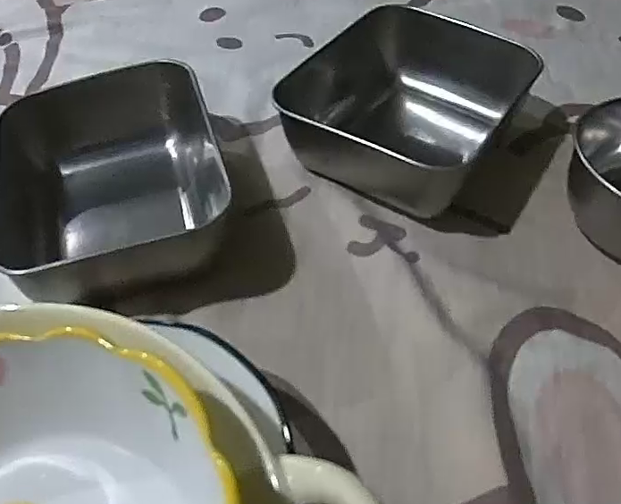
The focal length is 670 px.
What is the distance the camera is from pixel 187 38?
0.45 m

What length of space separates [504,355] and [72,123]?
25.2cm

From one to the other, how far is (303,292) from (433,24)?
0.19m

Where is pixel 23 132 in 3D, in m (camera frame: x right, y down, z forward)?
(-0.150, -0.069, 0.331)

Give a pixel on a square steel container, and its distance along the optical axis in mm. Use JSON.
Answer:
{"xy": [408, 108], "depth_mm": 389}

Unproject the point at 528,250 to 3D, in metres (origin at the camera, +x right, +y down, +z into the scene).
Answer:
(0.106, -0.004, 0.313)

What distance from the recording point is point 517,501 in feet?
0.75

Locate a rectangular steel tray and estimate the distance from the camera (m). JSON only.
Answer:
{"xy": [109, 184], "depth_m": 0.348}

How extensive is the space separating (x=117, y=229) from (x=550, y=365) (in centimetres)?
21.4

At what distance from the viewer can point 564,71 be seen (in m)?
0.43

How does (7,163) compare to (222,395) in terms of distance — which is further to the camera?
(7,163)

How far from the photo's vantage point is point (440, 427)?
0.25m

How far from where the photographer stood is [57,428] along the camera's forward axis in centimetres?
18.4

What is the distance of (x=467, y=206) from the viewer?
0.33 m

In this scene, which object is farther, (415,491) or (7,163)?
(7,163)

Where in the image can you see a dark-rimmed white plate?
[234,363]

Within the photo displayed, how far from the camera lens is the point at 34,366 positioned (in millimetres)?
183

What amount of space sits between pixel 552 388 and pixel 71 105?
0.28 meters

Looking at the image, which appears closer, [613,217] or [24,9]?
[613,217]

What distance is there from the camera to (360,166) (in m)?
0.31
